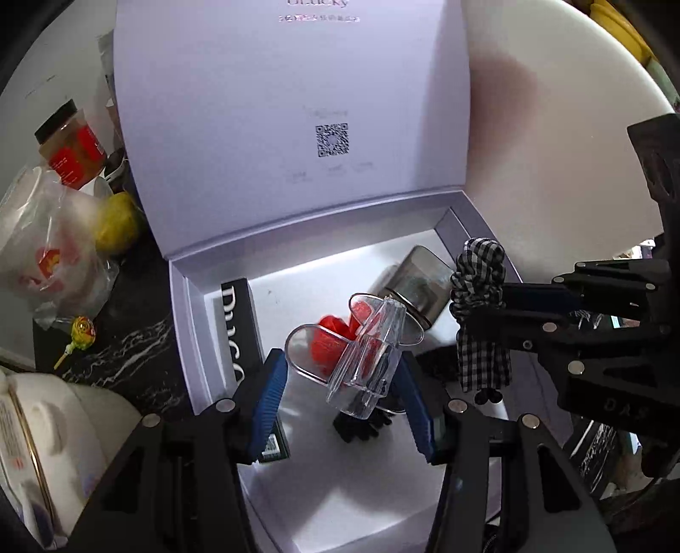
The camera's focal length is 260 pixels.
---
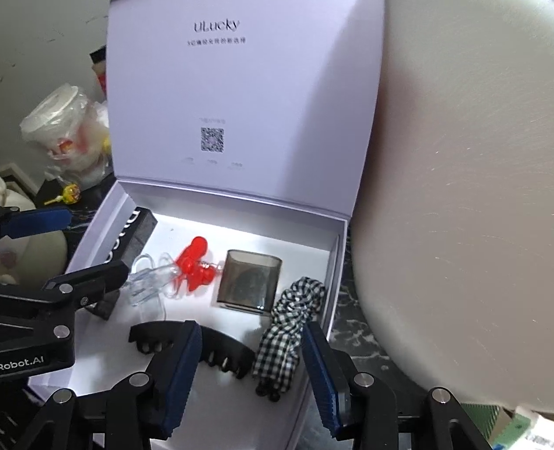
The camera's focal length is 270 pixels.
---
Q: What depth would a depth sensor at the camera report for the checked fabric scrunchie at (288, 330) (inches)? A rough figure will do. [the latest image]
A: 7 in.
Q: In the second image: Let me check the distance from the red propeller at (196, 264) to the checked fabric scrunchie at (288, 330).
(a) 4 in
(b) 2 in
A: (a)
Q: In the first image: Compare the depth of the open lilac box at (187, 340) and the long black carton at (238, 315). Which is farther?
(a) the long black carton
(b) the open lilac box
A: (a)
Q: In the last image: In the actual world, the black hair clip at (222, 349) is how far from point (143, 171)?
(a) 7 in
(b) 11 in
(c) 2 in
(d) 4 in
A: (a)
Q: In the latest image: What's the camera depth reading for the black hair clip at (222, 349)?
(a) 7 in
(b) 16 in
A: (a)
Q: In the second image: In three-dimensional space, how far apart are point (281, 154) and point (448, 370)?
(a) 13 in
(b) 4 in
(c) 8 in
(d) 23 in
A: (c)
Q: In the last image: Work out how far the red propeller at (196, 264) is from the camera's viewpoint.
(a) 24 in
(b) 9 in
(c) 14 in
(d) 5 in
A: (b)
